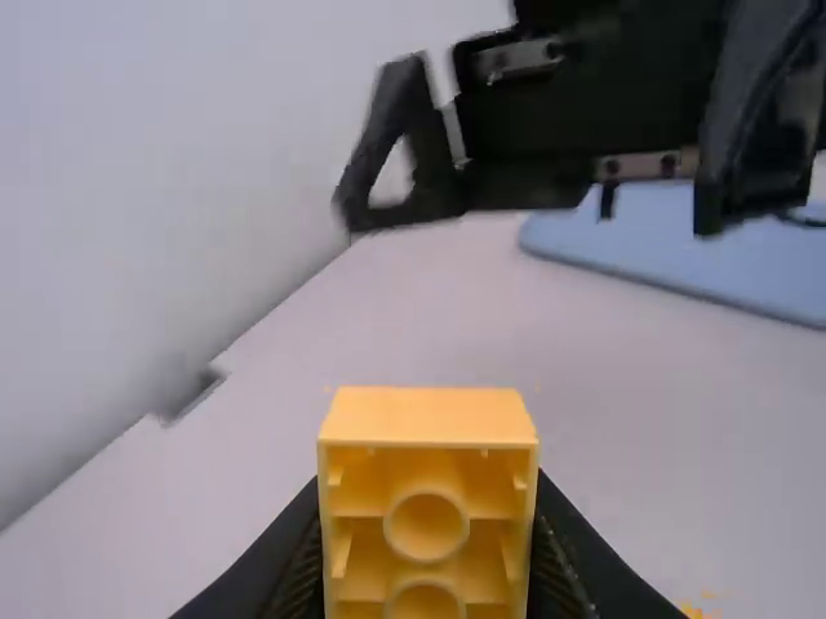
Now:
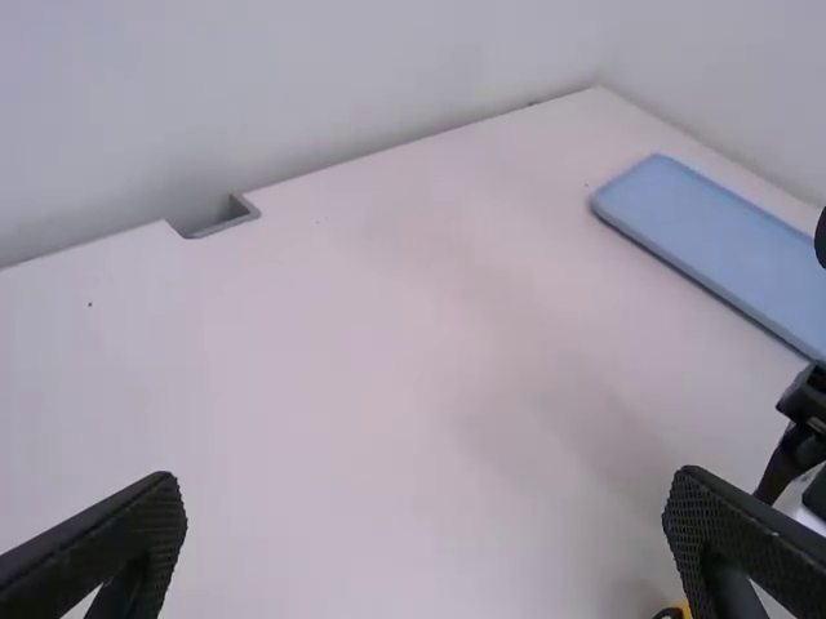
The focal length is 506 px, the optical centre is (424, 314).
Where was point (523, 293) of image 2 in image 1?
[473, 359]
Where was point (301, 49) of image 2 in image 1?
[215, 231]
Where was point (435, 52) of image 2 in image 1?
[336, 174]
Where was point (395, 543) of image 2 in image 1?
out of view
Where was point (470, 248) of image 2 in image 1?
[417, 334]
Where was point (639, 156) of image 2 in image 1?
hidden
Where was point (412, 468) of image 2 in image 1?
hidden
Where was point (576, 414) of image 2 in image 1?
[544, 458]
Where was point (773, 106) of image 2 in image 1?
hidden
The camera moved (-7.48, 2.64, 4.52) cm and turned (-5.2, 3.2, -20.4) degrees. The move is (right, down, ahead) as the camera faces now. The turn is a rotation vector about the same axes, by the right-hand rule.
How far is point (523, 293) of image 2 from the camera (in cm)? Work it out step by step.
Match in image 1: (473, 359)
Lens distortion: small
Corrected for the turn = (473, 359) rotated by (5.2, -3.2, 20.4) degrees = (434, 323)
Parallax in x = 434 − 523 = -89 px
Pixels from centre = 434 − 424 = 10 px
Depth = (focal length × move right − pixels from centre × move ahead) / parallax = (506 × (-7.48) − 10 × 4.52) / (-89) = (-3784.88 − 45.2) / (-89) = -3830.08 / (-89) = 43.0 cm
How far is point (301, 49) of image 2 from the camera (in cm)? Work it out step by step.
Match in image 1: (215, 231)
Lens distortion: small
Corrected for the turn = (215, 231) rotated by (5.2, -3.2, 20.4) degrees = (229, 105)
Parallax in x = 229 − 301 = -72 px
Pixels from centre = 229 − 424 = -195 px
Depth = (focal length × move right − pixels from centre × move ahead) / parallax = (506 × (-7.48) − (-195) × 4.52) / (-72) = (-3784.88 − (-881.4)) / (-72) = -2903.48 / (-72) = 40.3 cm
